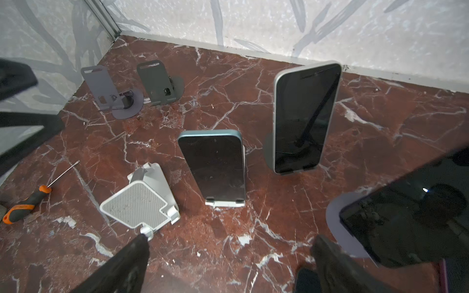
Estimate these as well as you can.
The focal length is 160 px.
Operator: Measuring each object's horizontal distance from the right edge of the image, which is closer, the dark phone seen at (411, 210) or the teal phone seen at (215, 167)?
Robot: the dark phone
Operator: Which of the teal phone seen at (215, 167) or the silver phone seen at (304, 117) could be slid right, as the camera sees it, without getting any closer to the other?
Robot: the silver phone
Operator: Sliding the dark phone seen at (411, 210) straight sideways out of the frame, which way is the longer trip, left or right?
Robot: left
